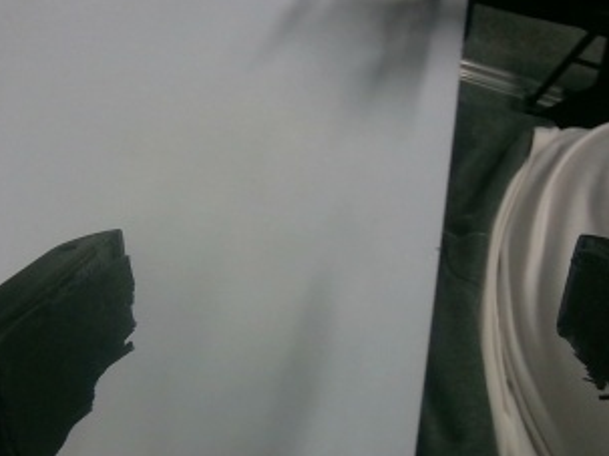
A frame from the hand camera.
1. Which lies at the greater depth: the spot at <539, 346> or the spot at <47, 356>?
the spot at <539, 346>
2. Which lies at the greater depth: the spot at <511, 171> or the spot at <133, 246>?
the spot at <511, 171>
3. Which lies at the greater depth: the spot at <463, 37> or the spot at <232, 165>?
the spot at <463, 37>
4. What's the depth to the spot at <175, 175> in inches?
11.0 inches
5. Can you measure the spot at <463, 37> to the spot at <511, 171> in inches?
5.7 inches
6. Please give distance of the spot at <47, 356> from the spot at <539, 346>. I need it in inches.
10.4 inches
